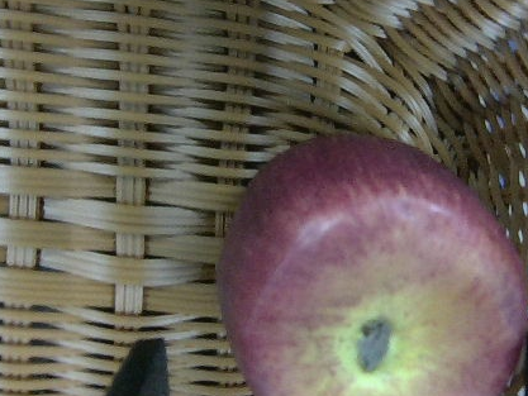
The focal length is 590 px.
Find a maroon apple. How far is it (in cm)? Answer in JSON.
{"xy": [374, 282], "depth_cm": 12.7}
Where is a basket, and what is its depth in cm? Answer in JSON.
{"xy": [132, 17], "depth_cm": 17.9}
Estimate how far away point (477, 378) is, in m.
0.134
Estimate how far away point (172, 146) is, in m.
0.187
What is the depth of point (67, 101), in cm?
17.9
